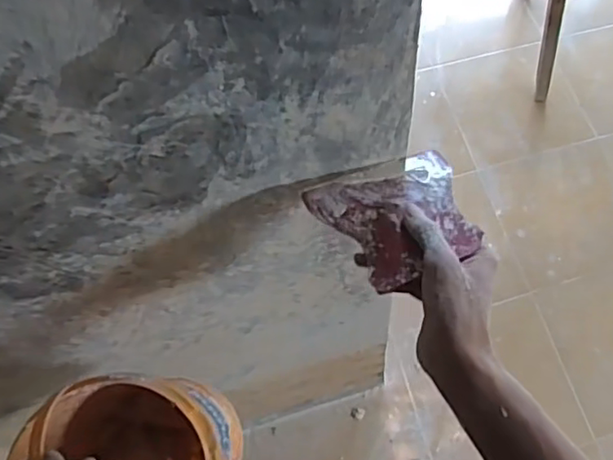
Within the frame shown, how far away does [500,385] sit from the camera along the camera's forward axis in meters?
0.379

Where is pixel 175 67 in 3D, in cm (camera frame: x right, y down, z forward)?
(-6.9, -9.0, 34.1)

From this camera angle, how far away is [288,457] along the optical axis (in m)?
1.435

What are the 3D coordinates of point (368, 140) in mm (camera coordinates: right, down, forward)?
(50, -69, 452)

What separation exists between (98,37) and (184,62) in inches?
1.78

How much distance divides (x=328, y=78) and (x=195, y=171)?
12.4cm

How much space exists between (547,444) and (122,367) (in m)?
0.535

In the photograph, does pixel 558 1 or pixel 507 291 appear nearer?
pixel 558 1

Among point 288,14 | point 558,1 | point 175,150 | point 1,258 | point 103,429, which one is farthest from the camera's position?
point 558,1

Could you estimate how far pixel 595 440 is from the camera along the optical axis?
135.7 centimetres

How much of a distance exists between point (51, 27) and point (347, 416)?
1.286 metres

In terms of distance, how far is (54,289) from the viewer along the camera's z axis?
1.826 ft

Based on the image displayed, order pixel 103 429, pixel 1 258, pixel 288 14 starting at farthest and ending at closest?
pixel 103 429
pixel 1 258
pixel 288 14

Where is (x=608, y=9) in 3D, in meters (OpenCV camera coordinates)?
(1.132, -0.826, 2.041)

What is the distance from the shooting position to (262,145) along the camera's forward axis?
42.5 centimetres

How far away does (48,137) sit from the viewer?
14.67 inches

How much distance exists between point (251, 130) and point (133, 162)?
0.080 m

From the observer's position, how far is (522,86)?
1727mm

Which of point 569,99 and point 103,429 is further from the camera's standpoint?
point 569,99

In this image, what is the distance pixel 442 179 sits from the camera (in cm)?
46.2

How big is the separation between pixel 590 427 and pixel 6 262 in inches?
53.40

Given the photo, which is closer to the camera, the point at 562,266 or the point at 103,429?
the point at 103,429

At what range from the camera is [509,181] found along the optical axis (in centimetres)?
162.8
